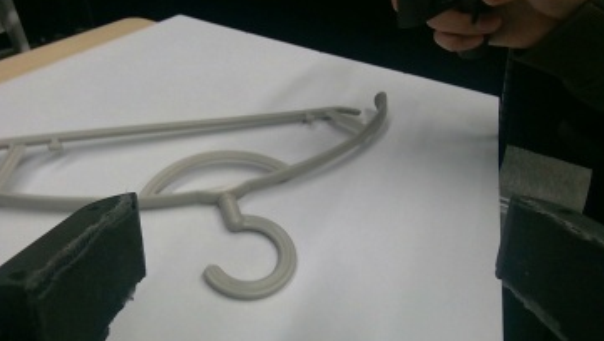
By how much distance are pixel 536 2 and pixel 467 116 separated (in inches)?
6.26

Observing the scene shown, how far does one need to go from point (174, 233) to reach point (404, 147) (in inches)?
9.42

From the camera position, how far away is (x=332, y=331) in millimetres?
214

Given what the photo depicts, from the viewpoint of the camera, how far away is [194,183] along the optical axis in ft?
0.973

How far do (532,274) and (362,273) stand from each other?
17.6 cm

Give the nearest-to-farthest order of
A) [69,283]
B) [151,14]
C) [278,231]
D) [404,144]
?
[69,283] → [278,231] → [404,144] → [151,14]

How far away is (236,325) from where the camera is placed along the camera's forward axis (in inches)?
8.22

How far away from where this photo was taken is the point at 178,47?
0.494 m

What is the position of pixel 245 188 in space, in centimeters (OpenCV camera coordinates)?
(-4.6, 1.4, 29.3)

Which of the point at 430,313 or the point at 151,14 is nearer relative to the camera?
the point at 430,313

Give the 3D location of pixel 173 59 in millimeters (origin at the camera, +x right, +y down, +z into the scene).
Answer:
(-166, -143, 466)

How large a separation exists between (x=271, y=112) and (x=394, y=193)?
0.151 meters

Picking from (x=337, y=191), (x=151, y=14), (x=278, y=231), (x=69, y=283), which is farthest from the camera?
(x=151, y=14)

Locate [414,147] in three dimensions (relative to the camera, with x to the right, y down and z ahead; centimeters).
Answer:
(11.5, -2.3, 37.8)

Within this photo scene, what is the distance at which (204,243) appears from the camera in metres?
0.251

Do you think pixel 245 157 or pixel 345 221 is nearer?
pixel 345 221

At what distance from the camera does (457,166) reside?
1.188ft

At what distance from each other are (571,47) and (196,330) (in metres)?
0.368

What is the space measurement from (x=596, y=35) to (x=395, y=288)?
26.7 cm

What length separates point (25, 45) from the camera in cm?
153.4

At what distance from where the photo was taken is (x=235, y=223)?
260 mm

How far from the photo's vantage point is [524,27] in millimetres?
321

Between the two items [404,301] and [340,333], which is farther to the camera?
[404,301]
